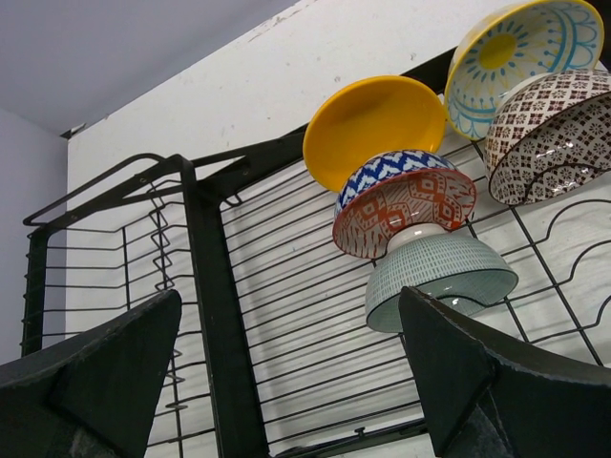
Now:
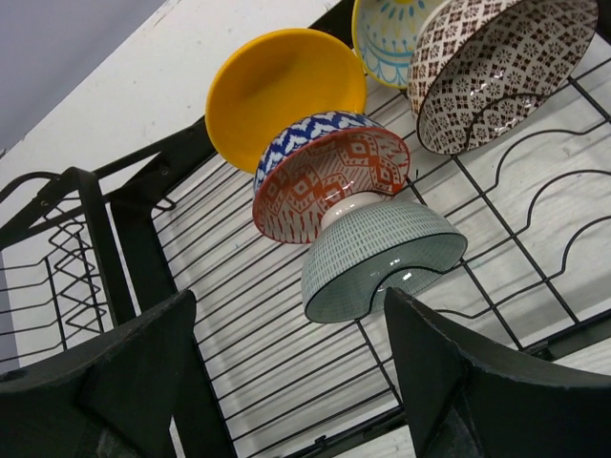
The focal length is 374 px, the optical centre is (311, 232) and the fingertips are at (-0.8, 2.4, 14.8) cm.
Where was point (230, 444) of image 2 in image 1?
[262, 425]
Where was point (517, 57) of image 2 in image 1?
[583, 133]
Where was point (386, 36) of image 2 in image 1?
[467, 93]
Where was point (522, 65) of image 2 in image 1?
[586, 140]
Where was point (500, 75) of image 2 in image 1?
[564, 145]
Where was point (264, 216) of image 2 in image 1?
[339, 228]
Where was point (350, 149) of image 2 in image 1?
[420, 184]
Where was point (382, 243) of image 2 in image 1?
[443, 270]
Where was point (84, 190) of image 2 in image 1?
[185, 176]
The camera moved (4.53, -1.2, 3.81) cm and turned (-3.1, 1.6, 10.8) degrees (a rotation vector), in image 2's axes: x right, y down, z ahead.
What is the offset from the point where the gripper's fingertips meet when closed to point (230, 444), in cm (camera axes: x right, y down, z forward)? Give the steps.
In image 1: (262, 425)
Lens distortion: small
With the camera's turn undone = (262, 425) rotated by (3.1, -1.6, -10.8) degrees = (287, 407)
Parallax in x = 287 - 230 = 57 px
Pixels from centre = 287 - 311 = -24 px
Depth = (focal length · move right - pixels from centre · move ahead) / parallax = (374 · 4.53 - (-24) · 3.81) / 57 = (1694.22 - (-91.44)) / 57 = 1785.66 / 57 = 31.3 cm
Right of the camera ≈ -6.9 cm
Down from the camera ≈ 18.0 cm
From the fingertips = (right, down, depth) - fingertips = (-6.9, 18.0, 31.3) - (-0.8, 2.4, 14.8) = (-6.1, 15.6, 16.5) cm
Between the fingers? no
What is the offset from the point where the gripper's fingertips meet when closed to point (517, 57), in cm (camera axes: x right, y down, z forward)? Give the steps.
In image 1: (583, 133)
Lens distortion: small
With the camera's turn undone = (583, 133) rotated by (3.1, -1.6, -10.8) degrees = (547, 65)
Parallax in x = 547 - 517 = 30 px
Pixels from centre = 547 - 311 = 236 px
Depth = (focal length · move right - pixels from centre · move ahead) / parallax = (374 · 4.53 - 236 · 3.81) / 30 = (1694.22 - 899.16) / 30 = 795.06 / 30 = 26.5 cm
Right of the camera ≈ 14.9 cm
Down from the camera ≈ -12.5 cm
From the fingertips = (right, down, depth) - fingertips = (14.9, -12.5, 26.5) - (-0.8, 2.4, 14.8) = (15.7, -14.9, 11.7) cm
Between the fingers? no
